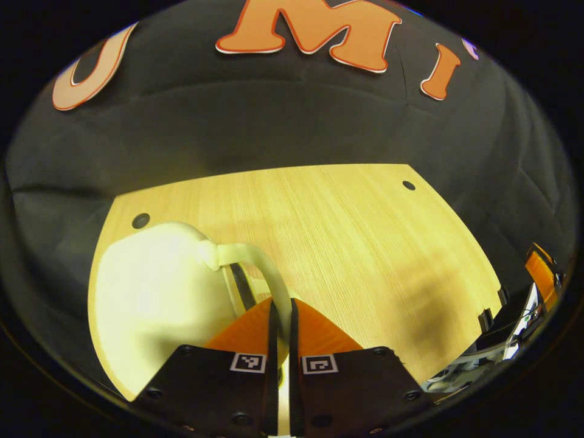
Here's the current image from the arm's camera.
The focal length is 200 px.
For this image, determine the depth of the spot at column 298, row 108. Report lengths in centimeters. approximately 36.2 cm
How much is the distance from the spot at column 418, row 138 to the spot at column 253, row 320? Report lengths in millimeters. approximately 798 mm
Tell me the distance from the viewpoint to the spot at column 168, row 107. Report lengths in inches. approximately 10.1 in
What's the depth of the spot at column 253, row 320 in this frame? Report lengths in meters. approximately 0.106 m
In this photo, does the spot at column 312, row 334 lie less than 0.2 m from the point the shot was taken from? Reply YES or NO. YES
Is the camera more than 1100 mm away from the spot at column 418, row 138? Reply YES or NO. NO
